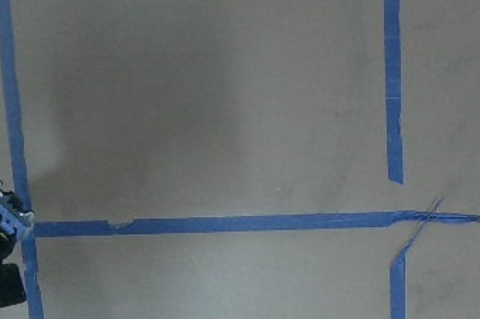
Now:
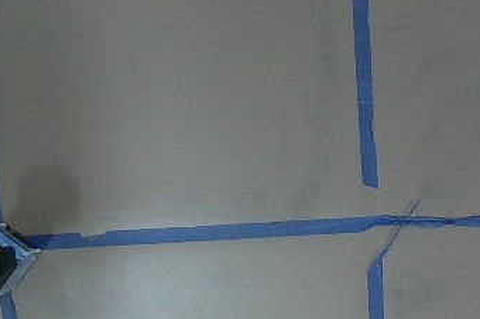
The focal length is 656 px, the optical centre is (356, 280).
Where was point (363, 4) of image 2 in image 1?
[394, 3]
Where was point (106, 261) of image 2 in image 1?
[132, 250]
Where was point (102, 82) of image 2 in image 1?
[134, 72]
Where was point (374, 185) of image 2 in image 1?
[400, 181]
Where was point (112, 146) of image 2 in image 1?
[142, 135]
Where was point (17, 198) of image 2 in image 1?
[46, 185]
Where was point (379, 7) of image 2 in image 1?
[409, 6]
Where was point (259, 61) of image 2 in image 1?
[289, 55]
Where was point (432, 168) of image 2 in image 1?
[457, 166]
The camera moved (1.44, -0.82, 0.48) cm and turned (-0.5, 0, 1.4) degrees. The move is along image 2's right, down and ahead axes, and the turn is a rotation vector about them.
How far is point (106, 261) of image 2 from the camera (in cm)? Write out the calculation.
Match in image 1: (132, 250)
Lens distortion: small
Corrected for the turn = (132, 250) rotated by (0.5, 0, -1.4) degrees = (131, 250)
Shift in x = 131 - 106 = 25 px
Pixels from centre = 131 - 356 = -225 px
Depth = (focal length × move right - pixels from centre × move ahead) / shift = (656 × 1.44 - (-225) × 0.48) / 25 = (944.64 - (-108)) / 25 = 1052.64 / 25 = 42.1 cm
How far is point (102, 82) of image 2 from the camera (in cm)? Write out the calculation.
Match in image 1: (134, 72)
Lens distortion: small
Corrected for the turn = (134, 72) rotated by (0.5, 0, -1.4) degrees = (128, 71)
Shift in x = 128 - 102 = 26 px
Pixels from centre = 128 - 356 = -228 px
Depth = (focal length × move right - pixels from centre × move ahead) / shift = (656 × 1.44 - (-228) × 0.48) / 26 = (944.64 - (-109.44)) / 26 = 1054.08 / 26 = 40.5 cm
